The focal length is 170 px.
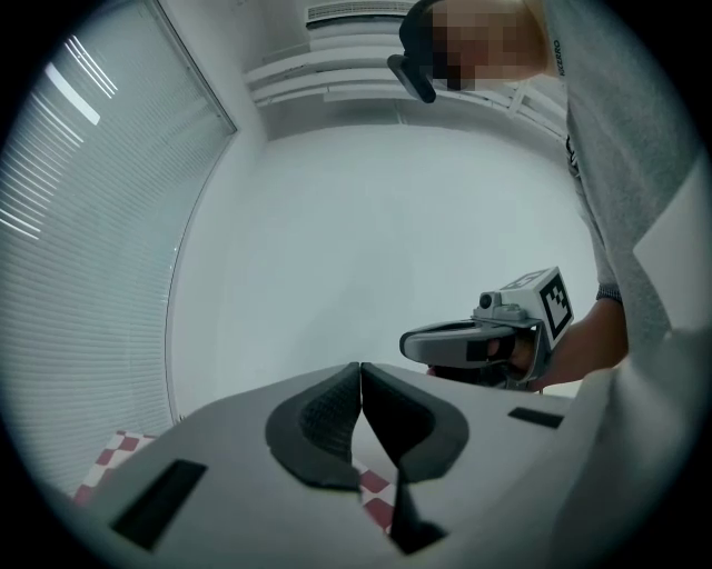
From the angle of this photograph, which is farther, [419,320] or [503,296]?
[419,320]

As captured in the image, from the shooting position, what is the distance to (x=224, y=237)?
780mm

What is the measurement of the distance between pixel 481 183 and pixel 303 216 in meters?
1.071

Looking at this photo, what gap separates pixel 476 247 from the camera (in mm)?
706

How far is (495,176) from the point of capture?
2.626 feet

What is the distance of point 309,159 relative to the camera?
3.060ft

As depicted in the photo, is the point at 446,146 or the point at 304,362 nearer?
the point at 304,362

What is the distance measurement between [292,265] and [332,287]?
0.227 metres

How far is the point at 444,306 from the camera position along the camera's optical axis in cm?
65.8

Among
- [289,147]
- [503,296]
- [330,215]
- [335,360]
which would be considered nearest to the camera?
[503,296]

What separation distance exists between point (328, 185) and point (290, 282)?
58.2 centimetres

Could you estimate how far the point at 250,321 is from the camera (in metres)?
0.713

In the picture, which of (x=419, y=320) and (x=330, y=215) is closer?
(x=419, y=320)

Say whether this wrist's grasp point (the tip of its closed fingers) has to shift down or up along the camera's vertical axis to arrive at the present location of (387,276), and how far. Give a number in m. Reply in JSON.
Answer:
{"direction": "up", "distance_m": 0.079}

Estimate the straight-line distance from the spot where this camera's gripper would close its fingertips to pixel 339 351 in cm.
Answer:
59.6

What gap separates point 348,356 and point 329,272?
36.5 centimetres

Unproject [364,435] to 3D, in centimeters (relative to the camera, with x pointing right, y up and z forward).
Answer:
(3.6, -62.2, 53.7)

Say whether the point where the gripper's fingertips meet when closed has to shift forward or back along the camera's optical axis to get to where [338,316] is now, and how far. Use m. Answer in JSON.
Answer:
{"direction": "forward", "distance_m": 0.579}

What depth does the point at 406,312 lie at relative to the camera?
66.8 centimetres

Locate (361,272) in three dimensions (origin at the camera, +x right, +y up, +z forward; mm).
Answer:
(24, 40, 724)

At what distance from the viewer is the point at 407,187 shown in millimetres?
816

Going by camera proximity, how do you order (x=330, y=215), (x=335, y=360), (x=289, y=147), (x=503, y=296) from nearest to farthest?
(x=503, y=296), (x=335, y=360), (x=330, y=215), (x=289, y=147)

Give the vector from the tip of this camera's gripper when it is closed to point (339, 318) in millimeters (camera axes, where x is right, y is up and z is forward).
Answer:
(-73, -99, 576)

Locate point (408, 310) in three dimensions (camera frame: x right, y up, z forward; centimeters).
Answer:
(22.1, -11.9, 66.9)

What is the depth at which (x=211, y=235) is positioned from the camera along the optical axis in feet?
2.270

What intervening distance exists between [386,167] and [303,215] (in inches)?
22.15

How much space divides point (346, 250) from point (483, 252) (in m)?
0.668
